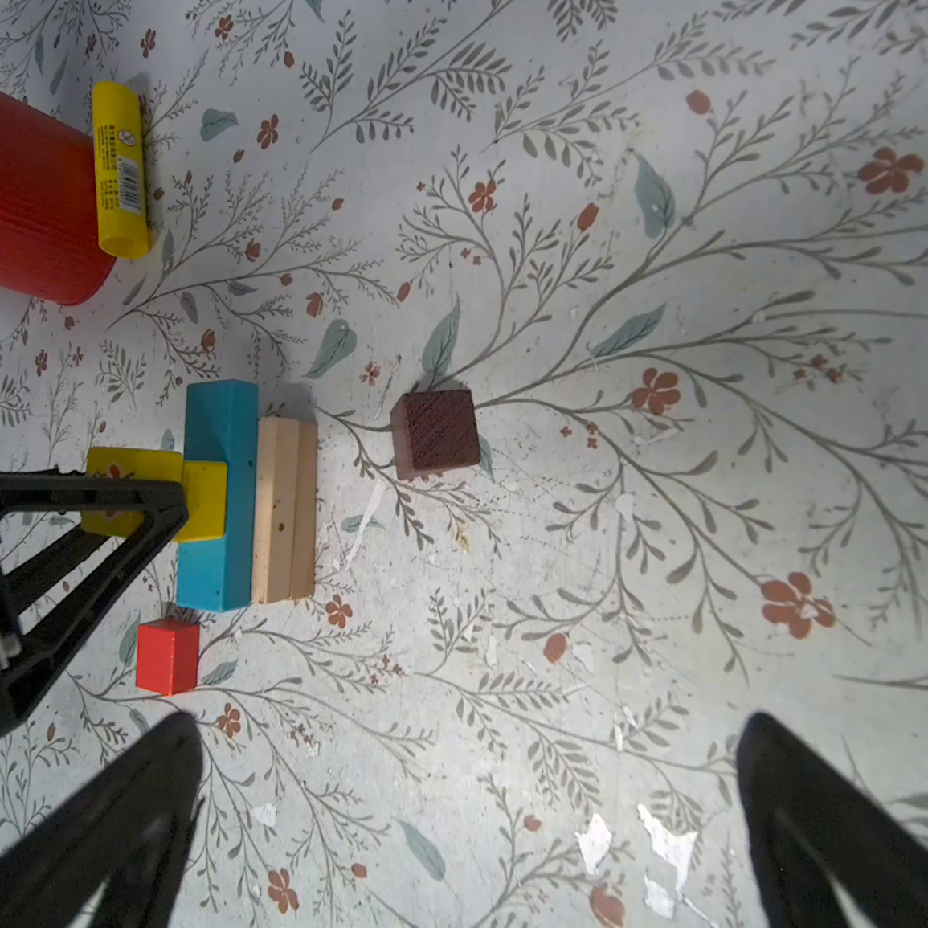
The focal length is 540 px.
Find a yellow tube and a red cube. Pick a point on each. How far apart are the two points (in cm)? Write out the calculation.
Yellow tube: at (115, 106), depth ≈ 32.5 cm
Red cube: at (169, 638), depth ≈ 27.5 cm
Difference across the image ≈ 28.8 cm
Depth difference = 32.5 - 27.5 = 5.0 cm
Total distance = √(difference across the image² + depth difference²) = √(28.8² + 5.0²) = 29.2 cm
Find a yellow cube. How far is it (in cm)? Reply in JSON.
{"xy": [201, 474], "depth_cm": 21.2}
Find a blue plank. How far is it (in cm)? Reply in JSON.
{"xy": [222, 403], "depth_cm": 22.8}
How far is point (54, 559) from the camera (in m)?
0.198
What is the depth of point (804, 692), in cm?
16.3
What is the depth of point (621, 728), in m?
0.187
